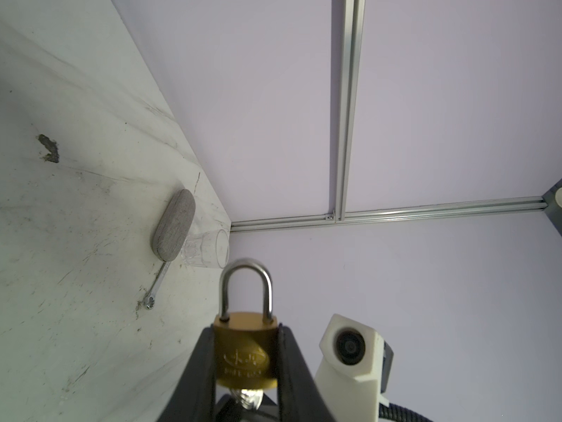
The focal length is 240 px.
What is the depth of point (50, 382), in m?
0.261
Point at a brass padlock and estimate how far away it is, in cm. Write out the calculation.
Pixel: (245, 331)
Endpoints: (213, 323), (277, 323)
Span in the image = 277 − 213 = 64 px
Actual span ≈ 2.4 cm
Distance = focal length × actual span / span in the image = 240 × 2.4 / 64 = 9.0 cm
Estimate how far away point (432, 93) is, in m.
0.480
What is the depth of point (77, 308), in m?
0.297
